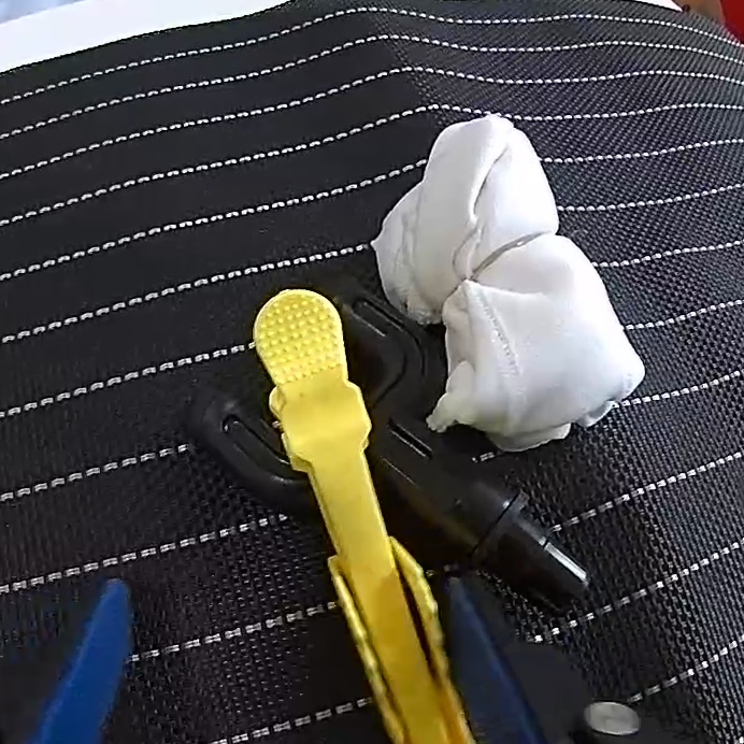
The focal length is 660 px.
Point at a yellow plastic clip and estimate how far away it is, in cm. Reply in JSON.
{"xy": [366, 560], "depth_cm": 11.1}
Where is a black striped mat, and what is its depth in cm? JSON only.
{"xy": [65, 345], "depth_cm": 14.8}
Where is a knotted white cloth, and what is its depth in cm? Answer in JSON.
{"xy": [505, 302], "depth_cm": 11.3}
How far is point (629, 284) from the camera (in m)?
0.16
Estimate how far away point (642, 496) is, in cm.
13.1
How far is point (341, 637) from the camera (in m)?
0.12
